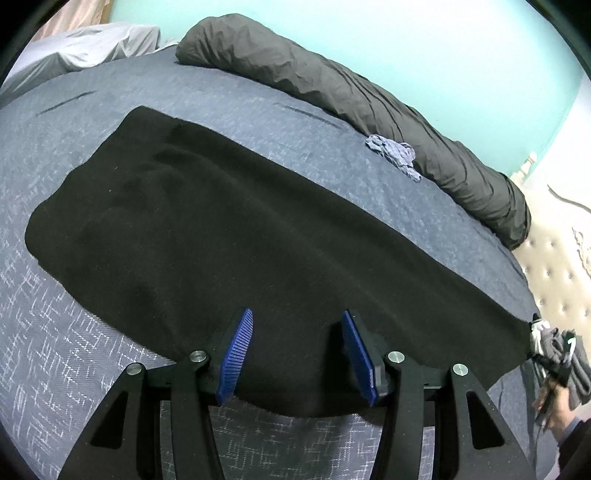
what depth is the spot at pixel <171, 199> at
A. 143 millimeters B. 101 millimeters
A
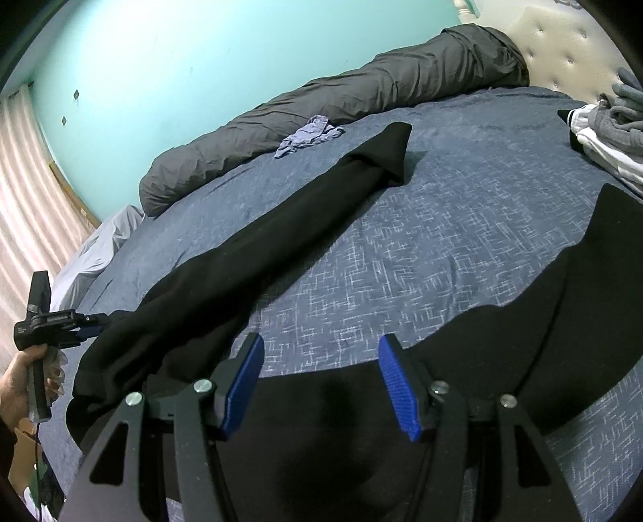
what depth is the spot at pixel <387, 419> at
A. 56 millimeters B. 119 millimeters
B
